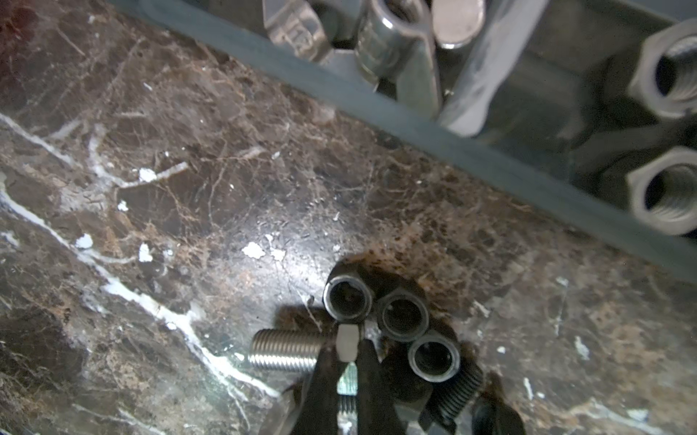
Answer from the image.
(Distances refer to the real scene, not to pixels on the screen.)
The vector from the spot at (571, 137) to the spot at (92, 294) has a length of 0.244 m.
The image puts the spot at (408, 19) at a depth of 0.071 m.
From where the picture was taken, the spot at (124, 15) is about 0.108 m away.
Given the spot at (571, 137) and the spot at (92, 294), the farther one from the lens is the spot at (92, 294).
